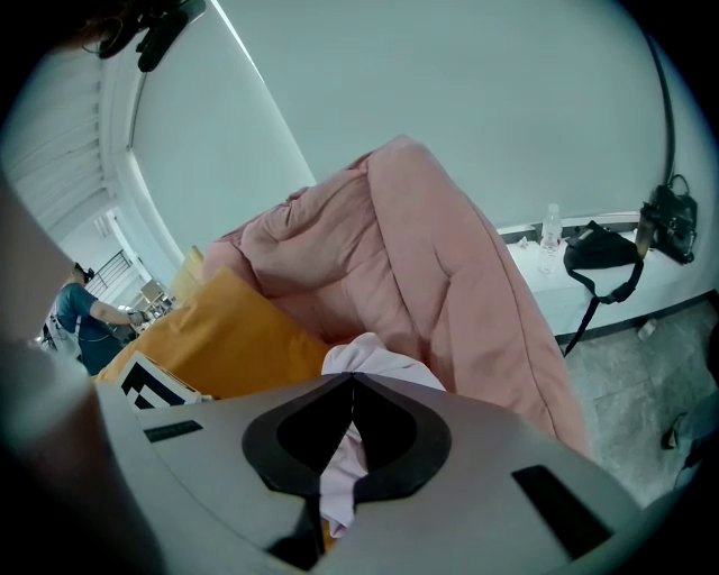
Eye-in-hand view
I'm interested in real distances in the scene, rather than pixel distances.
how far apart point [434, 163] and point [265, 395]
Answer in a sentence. The vector from point [434, 163] to point [265, 395] has a length of 369mm.
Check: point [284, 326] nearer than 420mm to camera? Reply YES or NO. YES
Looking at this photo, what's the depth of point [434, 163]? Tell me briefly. In camera coordinates, point [434, 163] has a depth of 240mm.
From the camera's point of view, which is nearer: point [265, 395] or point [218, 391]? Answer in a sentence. Checking point [265, 395] against point [218, 391], the one with less depth is point [265, 395].
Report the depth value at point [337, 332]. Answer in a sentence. Seen from the camera, point [337, 332] lies at a depth of 417mm.
